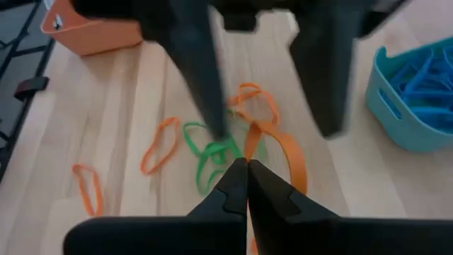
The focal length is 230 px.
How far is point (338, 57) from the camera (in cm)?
9.6
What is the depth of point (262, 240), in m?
0.078
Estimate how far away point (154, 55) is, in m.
0.357
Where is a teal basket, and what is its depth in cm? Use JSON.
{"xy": [413, 134], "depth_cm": 19.2}
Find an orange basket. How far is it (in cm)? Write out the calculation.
Pixel: (88, 36)
Opposite edges: (44, 17), (128, 45)
Span in pixels = √((128 - 44)² + (45 - 17)²) = 89 px
Physical span ≈ 13.5 cm
Distance from the camera = focal length × physical span / span in pixels = 230 × 13.5 / 89 = 34.9 cm
